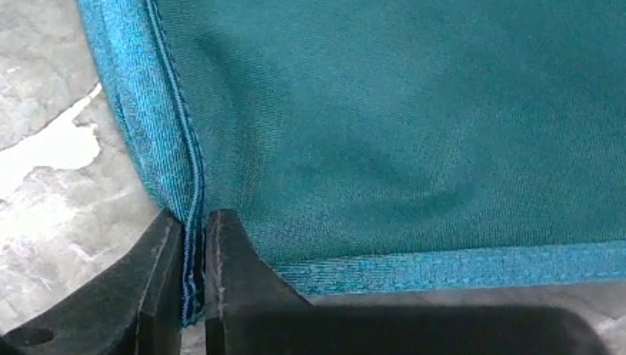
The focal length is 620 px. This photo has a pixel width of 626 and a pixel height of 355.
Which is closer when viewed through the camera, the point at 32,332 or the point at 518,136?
the point at 32,332

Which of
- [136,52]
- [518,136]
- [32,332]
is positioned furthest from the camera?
[518,136]

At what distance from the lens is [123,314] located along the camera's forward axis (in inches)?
3.19

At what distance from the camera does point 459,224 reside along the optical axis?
0.164m

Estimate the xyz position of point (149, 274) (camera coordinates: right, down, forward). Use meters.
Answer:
(-0.026, 0.015, 0.097)

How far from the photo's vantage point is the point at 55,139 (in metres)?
0.147

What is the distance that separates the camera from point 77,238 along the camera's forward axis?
0.492ft

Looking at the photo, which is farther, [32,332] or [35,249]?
[35,249]

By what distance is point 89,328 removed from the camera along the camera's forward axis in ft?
0.247

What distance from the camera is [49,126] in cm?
14.7

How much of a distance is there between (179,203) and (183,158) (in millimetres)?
11

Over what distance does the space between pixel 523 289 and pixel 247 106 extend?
86mm

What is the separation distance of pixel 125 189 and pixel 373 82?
6.8 cm

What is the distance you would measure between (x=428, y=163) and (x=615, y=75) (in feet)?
0.173

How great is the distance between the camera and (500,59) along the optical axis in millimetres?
163

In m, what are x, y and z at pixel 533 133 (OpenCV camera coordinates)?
(0.055, -0.011, 0.166)

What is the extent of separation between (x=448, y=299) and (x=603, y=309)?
0.040 metres

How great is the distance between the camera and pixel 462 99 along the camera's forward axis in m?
0.163

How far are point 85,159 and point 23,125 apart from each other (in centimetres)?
1.8

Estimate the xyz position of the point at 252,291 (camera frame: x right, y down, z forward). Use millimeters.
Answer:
(-9, 17, 92)

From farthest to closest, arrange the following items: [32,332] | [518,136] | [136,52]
[518,136] → [136,52] → [32,332]

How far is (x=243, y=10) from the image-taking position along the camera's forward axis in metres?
0.153
